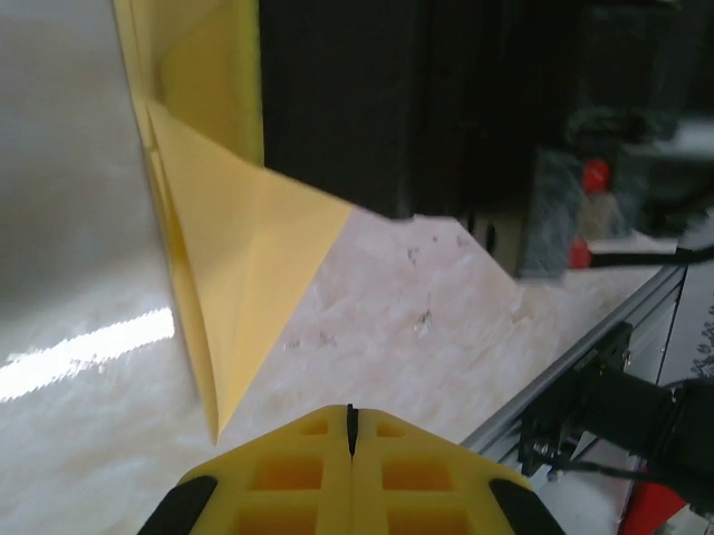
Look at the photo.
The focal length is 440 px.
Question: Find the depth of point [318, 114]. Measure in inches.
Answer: 3.6 in.

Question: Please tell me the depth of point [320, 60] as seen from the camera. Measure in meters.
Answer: 0.087 m.

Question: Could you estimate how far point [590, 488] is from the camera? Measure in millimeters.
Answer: 555 mm.

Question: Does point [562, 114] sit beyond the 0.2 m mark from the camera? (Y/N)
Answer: N.

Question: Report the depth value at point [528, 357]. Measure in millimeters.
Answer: 318 mm.

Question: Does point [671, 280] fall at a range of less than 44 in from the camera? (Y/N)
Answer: Y.

